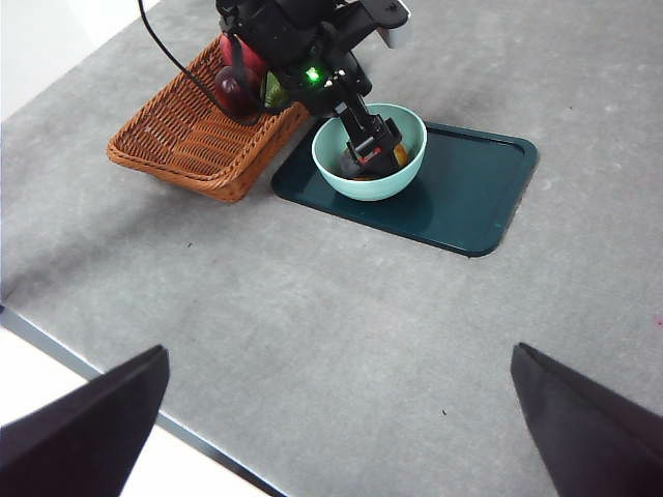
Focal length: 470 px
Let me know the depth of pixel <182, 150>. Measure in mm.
608
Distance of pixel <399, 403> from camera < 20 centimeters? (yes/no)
no
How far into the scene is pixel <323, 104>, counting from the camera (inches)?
16.9
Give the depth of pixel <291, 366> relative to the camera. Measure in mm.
409
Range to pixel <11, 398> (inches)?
17.5
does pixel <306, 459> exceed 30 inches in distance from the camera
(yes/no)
no
